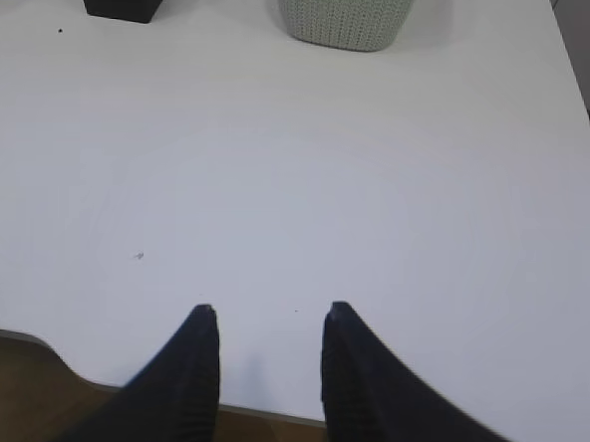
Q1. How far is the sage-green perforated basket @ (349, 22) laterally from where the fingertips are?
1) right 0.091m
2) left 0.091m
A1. 1)

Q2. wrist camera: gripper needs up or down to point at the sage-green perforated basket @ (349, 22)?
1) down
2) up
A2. 2)

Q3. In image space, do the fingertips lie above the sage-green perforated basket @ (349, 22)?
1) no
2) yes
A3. 1)

